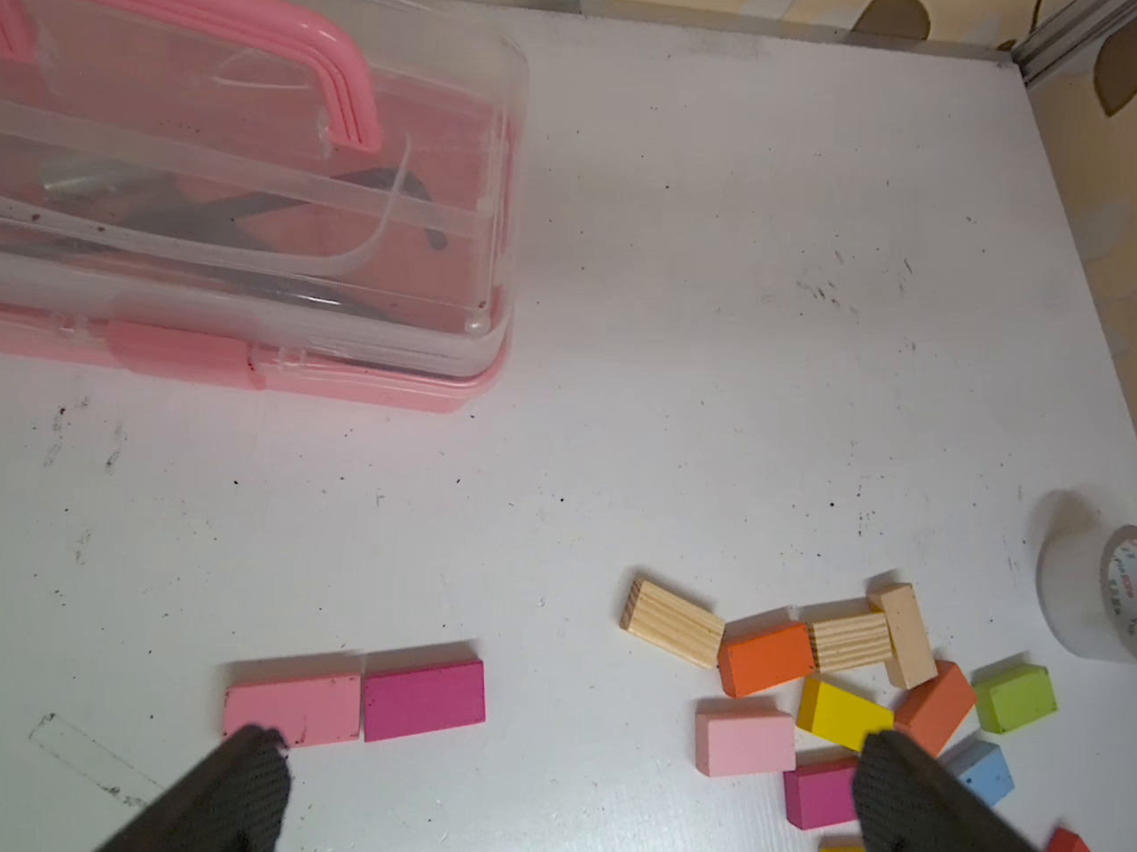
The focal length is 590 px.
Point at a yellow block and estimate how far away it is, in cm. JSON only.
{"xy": [840, 717], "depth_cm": 37.0}
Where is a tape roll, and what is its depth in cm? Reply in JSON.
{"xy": [1112, 595], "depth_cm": 42.4}
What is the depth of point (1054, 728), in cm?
44.0
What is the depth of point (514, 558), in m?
0.343
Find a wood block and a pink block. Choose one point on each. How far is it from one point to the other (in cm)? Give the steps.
Wood block: at (669, 621), depth ≈ 35.0 cm
Pink block: at (427, 699), depth ≈ 30.0 cm
Offset across the image ≈ 13.2 cm
Depth offset = 35.0 - 30.0 = 5.0 cm
Total distance = sqrt(offset across the image^2 + depth offset^2) = sqrt(13.2^2 + 5.0^2) = 14.1 cm
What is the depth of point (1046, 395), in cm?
51.1
